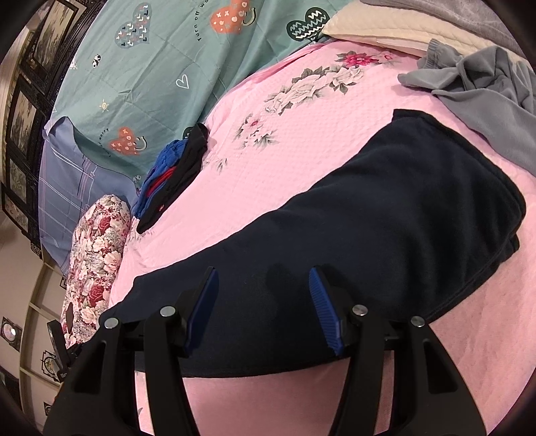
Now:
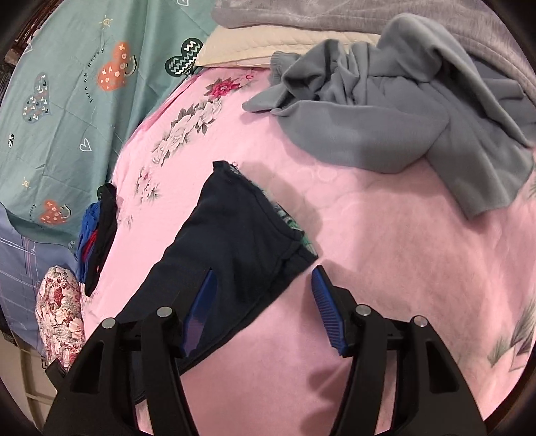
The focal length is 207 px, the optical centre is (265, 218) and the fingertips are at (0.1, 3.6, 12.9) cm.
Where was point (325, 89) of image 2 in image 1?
[500, 89]
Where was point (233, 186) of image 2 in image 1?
[440, 140]
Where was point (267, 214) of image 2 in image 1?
[503, 181]
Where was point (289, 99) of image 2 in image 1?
[453, 87]
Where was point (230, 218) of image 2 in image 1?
[429, 176]
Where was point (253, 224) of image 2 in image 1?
[476, 188]
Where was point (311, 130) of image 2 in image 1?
[496, 119]
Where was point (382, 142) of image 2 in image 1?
out of view
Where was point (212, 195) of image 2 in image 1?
[401, 144]
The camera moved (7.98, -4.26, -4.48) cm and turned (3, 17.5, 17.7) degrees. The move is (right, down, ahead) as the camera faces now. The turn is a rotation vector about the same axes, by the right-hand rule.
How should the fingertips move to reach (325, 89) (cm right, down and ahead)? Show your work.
Match in image 1: (500, 89)
Lens distortion: too large to triangulate
Depth ≈ 14.9 cm
Right of the camera ≈ 5.3 cm
Down from the camera ≈ -11.3 cm
From the fingertips = (right, down, depth) - fingertips = (5.3, -11.3, 14.9) - (0.1, 3.6, 12.9) = (5.2, -14.9, 2.0) cm
Between the fingers? no
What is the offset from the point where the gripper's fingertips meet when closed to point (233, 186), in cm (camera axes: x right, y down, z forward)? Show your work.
Match in image 1: (440, 140)
Lens distortion: too large to triangulate
Depth ≈ 15.3 cm
Right of the camera = (x - centre x) * depth / focal length = (233 - 265) * 15.3 / 207 = -2.4 cm
Down from the camera = (y - centre y) * depth / focal length = (186 - 218) * 15.3 / 207 = -2.4 cm
From the fingertips = (right, down, depth) - fingertips = (-2.4, -2.4, 15.3) - (0.1, 3.6, 12.9) = (-2.5, -6.0, 2.4) cm
Between the fingers? no
